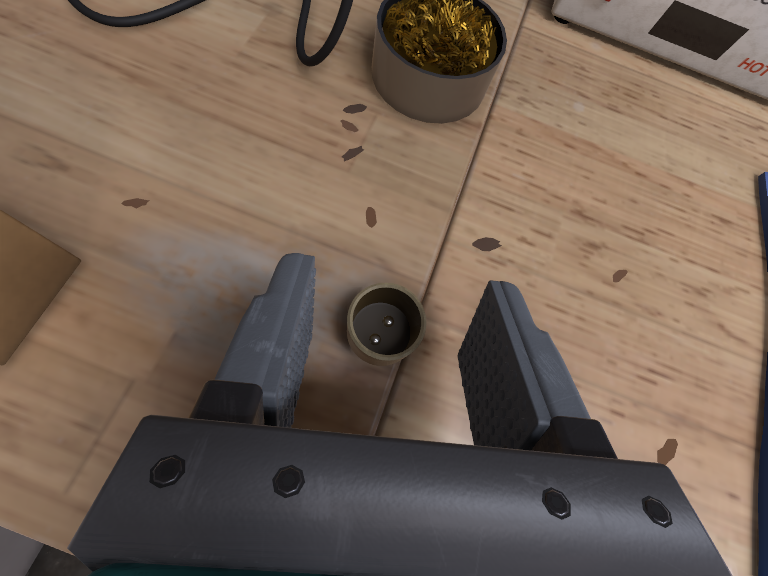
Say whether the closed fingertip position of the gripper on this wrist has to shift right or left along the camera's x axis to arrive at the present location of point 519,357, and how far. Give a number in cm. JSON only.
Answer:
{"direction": "right", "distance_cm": 3.1}

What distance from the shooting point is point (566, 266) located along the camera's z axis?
0.189m

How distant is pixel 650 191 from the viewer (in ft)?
0.695

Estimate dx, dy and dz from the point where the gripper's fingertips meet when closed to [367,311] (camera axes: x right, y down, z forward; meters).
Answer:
(-0.011, 0.003, 0.035)

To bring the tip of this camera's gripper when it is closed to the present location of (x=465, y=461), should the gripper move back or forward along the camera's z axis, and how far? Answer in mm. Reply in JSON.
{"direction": "back", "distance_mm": 67}

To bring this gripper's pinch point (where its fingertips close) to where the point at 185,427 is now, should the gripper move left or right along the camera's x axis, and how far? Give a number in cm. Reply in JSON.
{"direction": "left", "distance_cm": 3.6}

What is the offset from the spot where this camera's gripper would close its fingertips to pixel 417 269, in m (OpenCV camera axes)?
(0.013, -0.017, 0.047)

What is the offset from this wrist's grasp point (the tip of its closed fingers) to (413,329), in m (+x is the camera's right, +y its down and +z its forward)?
(0.009, 0.010, 0.028)

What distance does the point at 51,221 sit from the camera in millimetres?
163

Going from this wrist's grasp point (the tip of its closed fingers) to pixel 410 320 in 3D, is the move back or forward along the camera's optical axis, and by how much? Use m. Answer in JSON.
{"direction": "forward", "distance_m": 0.032}

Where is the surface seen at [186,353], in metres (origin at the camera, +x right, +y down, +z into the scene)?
(-0.080, 0.027, 0.152)

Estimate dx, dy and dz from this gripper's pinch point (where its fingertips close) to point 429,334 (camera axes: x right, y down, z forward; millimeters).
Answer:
(17, 13, 37)

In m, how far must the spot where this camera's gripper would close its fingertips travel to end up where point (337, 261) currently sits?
0.054

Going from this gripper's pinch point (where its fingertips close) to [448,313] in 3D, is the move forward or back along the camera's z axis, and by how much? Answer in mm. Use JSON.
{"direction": "forward", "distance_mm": 42}

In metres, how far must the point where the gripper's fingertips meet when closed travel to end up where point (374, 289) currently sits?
0.020

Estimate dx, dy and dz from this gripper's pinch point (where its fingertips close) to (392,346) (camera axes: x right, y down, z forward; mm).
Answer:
(0, 18, 31)

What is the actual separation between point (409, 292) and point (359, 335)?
3.1 cm

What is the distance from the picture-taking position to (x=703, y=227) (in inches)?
8.20

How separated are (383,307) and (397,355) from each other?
0.032m

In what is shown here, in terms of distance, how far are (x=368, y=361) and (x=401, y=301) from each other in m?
0.029
